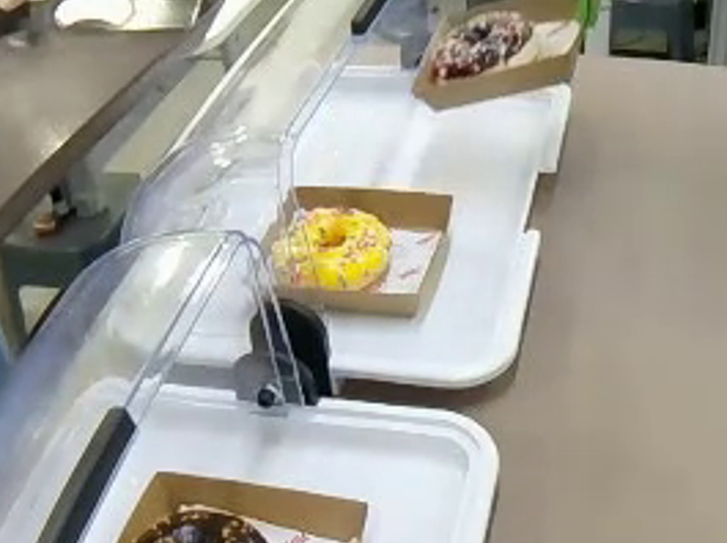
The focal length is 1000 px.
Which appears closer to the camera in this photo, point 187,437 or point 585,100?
point 187,437

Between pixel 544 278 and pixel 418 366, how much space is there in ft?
0.517

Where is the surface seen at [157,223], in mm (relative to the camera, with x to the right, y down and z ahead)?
(-127, -30, 603)

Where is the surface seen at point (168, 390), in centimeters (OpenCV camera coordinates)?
(-14.0, 8.2, 69.9)

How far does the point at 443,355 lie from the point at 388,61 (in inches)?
18.44

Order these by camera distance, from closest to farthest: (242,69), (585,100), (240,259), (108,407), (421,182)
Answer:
(108,407)
(240,259)
(242,69)
(421,182)
(585,100)

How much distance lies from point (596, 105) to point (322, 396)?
0.488m

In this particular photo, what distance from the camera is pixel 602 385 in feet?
2.232

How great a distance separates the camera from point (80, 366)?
48.7cm

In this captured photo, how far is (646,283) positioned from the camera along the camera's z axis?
2.501 feet

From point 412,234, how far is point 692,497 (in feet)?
1.107

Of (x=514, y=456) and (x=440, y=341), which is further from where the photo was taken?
(x=440, y=341)

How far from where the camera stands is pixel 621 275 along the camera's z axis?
0.773 metres

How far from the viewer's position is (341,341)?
72.2 centimetres

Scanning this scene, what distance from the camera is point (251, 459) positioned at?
0.646 meters

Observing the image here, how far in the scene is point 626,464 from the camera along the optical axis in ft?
2.037

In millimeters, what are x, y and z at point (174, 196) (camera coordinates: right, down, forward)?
(-120, -48, 621)

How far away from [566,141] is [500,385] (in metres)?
0.342

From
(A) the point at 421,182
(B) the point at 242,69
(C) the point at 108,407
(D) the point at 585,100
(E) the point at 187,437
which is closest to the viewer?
(C) the point at 108,407

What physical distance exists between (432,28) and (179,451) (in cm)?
53.3

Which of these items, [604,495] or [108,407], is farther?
[604,495]

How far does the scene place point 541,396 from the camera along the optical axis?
680mm

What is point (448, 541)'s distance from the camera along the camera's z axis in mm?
580
